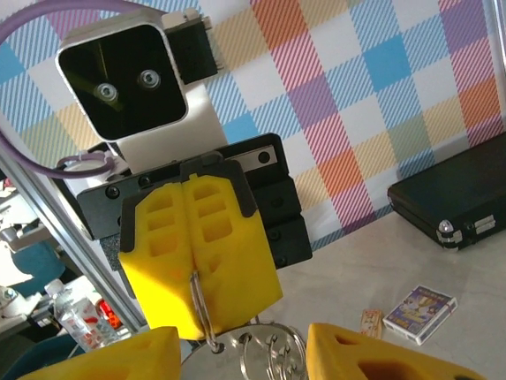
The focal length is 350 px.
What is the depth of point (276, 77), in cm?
70.7
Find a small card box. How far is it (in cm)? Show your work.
Pixel: (419, 311)
Opposite edges: (405, 298), (437, 328)
Apparent size = sqrt((437 - 405)^2 + (328 - 298)^2) = 44 px
Real size ≈ 6.0 cm
Depth = focal length * real size / apparent size = 350 * 6.0 / 44 = 47.7 cm
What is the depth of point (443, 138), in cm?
79.8
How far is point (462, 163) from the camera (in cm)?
69.1
